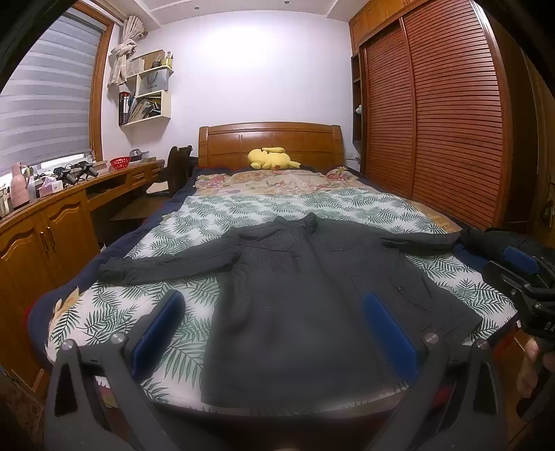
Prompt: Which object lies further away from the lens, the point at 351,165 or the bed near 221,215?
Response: I'd go with the point at 351,165.

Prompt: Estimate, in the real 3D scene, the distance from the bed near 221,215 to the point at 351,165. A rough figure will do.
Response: 180 centimetres or so.

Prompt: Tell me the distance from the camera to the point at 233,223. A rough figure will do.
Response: 87 centimetres.

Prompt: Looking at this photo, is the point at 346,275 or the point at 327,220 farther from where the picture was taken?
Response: Farther: the point at 327,220

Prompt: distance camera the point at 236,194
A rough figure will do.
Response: The camera is 133 centimetres from the point at 236,194.

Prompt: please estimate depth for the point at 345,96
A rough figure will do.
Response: 191 centimetres from the camera.

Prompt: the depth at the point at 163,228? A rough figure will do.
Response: Around 82 centimetres.

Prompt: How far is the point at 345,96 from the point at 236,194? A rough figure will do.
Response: approx 171 centimetres

